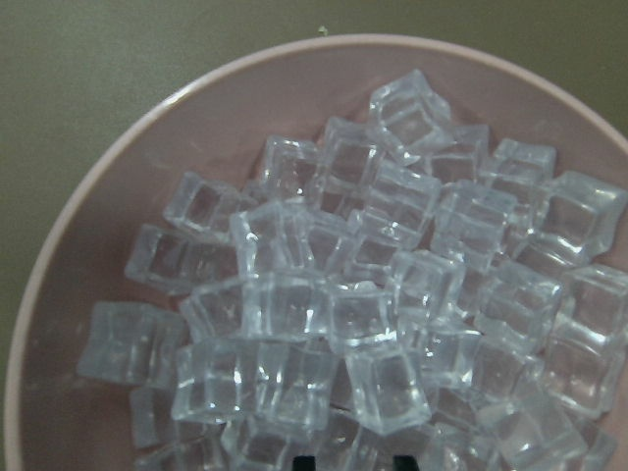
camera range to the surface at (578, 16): 276 millimetres
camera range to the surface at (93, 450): 135 millimetres
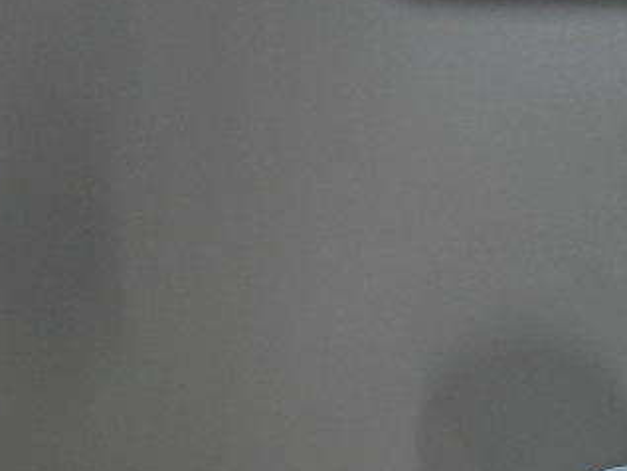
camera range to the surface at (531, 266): 330 millimetres
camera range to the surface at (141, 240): 324 millimetres
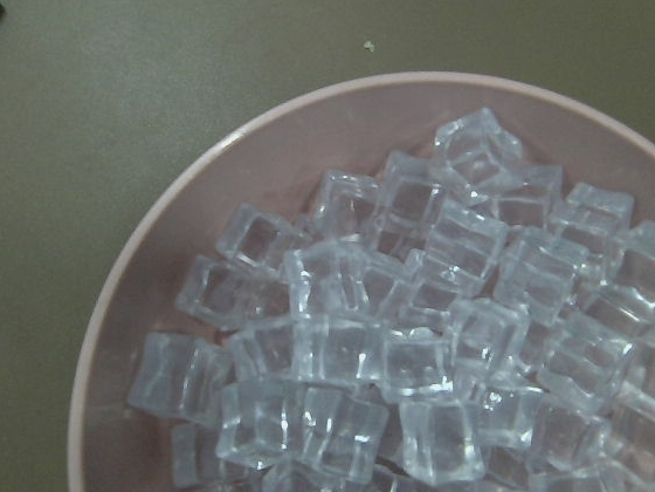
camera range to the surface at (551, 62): 285 millimetres
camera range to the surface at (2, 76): 274 millimetres
